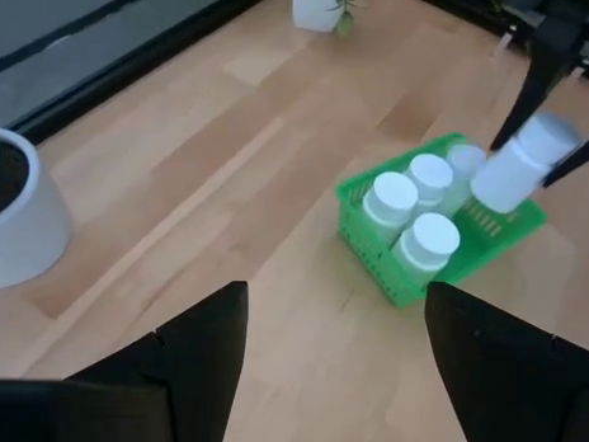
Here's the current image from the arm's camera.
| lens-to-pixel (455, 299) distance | 9.1 centimetres. |
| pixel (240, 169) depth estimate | 40.5 centimetres. |
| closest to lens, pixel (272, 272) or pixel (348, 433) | Pixel (348, 433). |
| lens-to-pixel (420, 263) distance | 30.6 centimetres. |
